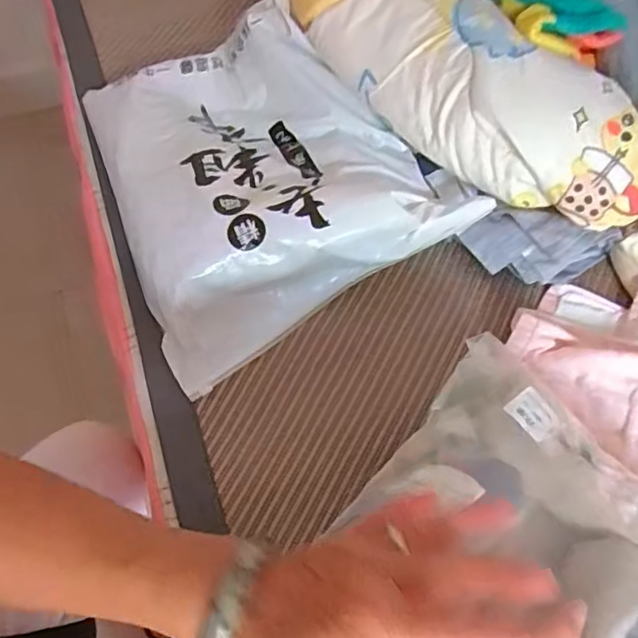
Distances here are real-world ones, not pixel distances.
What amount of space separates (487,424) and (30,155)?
152.3 centimetres

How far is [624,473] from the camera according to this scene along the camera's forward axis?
0.400 metres

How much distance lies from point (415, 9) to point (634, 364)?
38.2 centimetres

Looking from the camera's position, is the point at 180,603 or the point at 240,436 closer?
the point at 180,603

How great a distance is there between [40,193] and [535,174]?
1.452m

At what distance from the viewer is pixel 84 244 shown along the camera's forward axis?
1696 millimetres

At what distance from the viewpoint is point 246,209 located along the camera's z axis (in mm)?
545

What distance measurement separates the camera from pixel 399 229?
1.825 ft

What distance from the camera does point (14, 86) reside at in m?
1.407

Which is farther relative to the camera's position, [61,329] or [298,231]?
[61,329]

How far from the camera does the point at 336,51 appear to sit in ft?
2.065

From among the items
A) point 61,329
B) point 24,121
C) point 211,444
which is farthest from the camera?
point 61,329

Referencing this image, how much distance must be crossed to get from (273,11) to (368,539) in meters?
0.580

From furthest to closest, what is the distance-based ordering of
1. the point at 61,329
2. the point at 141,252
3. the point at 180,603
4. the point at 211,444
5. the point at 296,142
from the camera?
1. the point at 61,329
2. the point at 296,142
3. the point at 141,252
4. the point at 211,444
5. the point at 180,603

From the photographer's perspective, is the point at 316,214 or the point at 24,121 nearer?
the point at 316,214

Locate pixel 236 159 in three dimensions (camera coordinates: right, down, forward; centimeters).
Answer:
(-8.8, -15.9, 60.4)

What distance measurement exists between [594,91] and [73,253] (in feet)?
5.011

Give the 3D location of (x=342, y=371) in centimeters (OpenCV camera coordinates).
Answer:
(2.0, 5.4, 56.8)

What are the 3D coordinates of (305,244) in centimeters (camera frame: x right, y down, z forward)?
(-1.6, -6.6, 54.6)

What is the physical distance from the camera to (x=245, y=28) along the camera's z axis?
675 mm

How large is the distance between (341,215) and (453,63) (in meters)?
0.166

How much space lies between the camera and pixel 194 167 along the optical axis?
58.0 centimetres

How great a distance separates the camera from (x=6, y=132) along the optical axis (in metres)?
1.492
